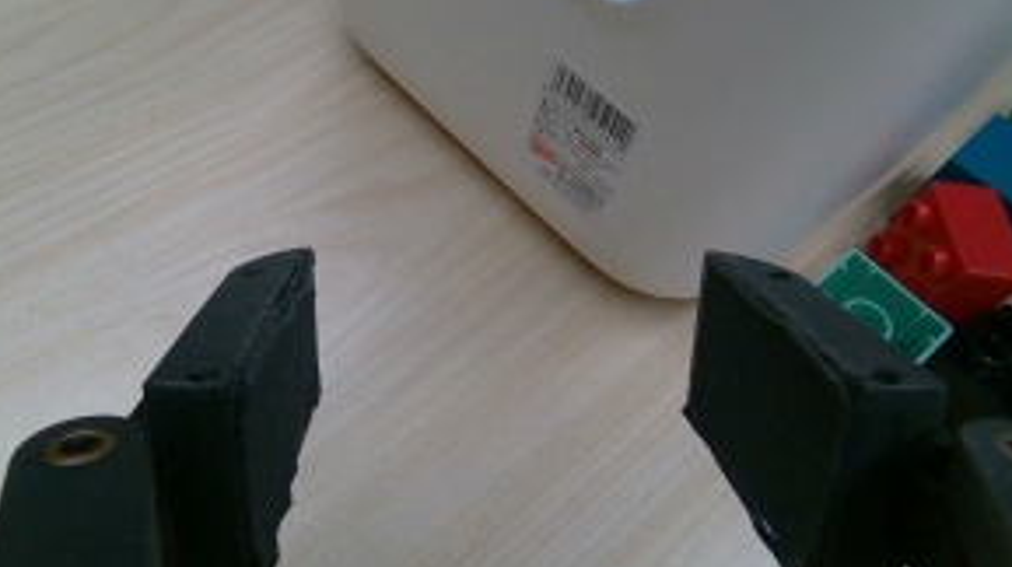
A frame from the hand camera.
Question: teleop here, will the barcode sticker fit between the pads at 1.3 cm open? Return a boolean.
Answer: False

Question: Tell me how far into the scene the barcode sticker sits, measured from the camera. Answer in a sentence.
Answer: The distance from the camera to the barcode sticker is 18.1 cm.

Question: What distance is there between the barcode sticker @ (583, 141) and the teal brick @ (856, 281)? Answer in a sentence.
Answer: The straight-line distance between the barcode sticker @ (583, 141) and the teal brick @ (856, 281) is 8.9 cm.

